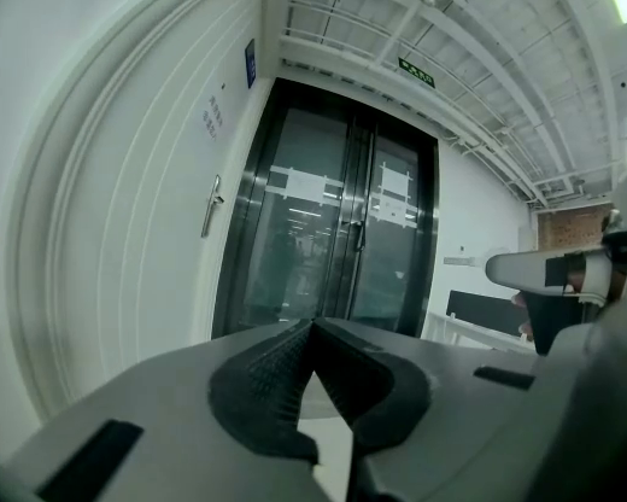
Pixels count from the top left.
1. Check if pixel [193, 240] is closer to camera than pixel [382, 315].
Yes.
2. In terms of depth, which comes first from the camera: pixel [224, 220] or pixel [396, 319]?
Pixel [224, 220].
3. Give me the range from the camera to pixel [165, 182]. Measure in millimeters. No need to be exact.
435 millimetres.
